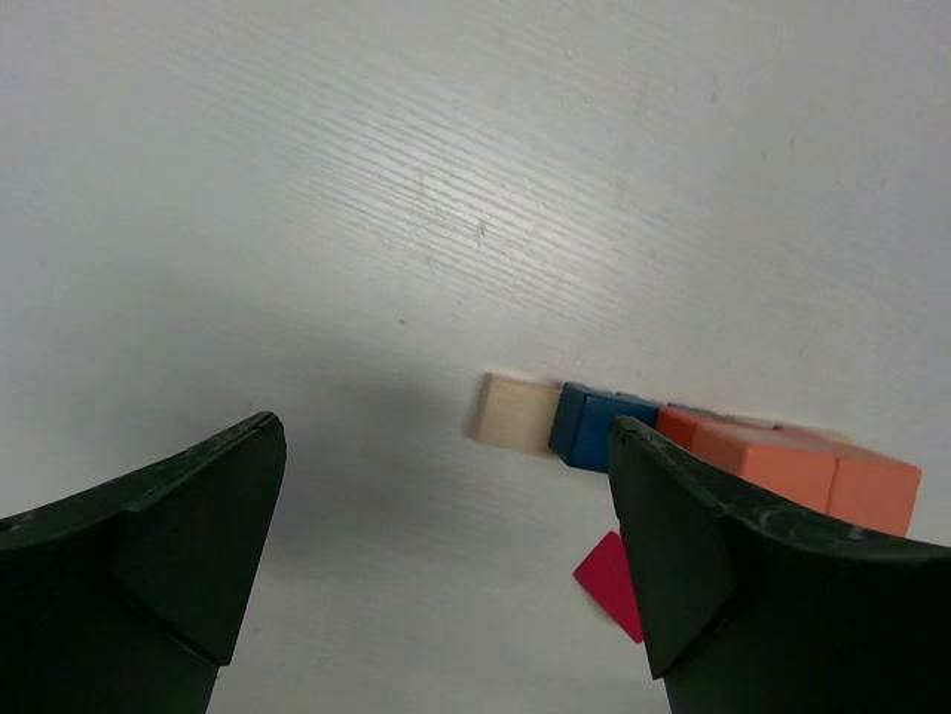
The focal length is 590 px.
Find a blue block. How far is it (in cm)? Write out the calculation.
Position in the image: (586, 415)
Endpoints: (593, 470), (612, 393)
Size in the image = sqrt((612 - 593)**2 + (470 - 393)**2) = 79 px
Actual size ~ 3.1 cm
Depth = focal length * actual size / size in the image = 590 * 3.1 / 79 = 23.2 cm
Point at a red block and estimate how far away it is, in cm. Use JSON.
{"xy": [602, 573], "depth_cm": 27.4}
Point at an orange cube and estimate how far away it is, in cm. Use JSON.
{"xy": [791, 467], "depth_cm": 17.1}
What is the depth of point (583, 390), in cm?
23.1
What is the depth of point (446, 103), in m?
0.244
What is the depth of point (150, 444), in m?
0.248
